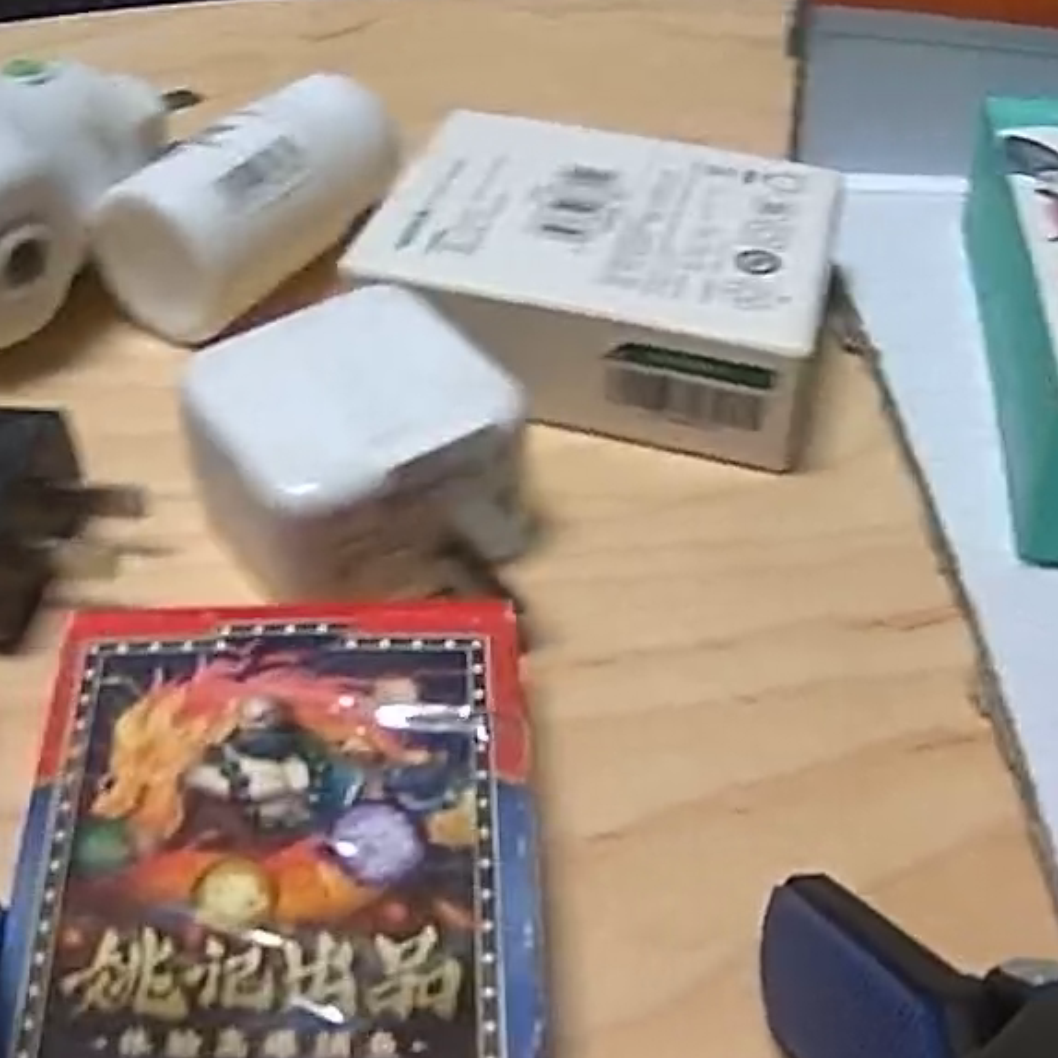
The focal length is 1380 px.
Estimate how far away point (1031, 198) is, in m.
0.21
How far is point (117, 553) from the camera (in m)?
0.19
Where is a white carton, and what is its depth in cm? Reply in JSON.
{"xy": [644, 284], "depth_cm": 20.8}
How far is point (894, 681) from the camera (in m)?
0.18
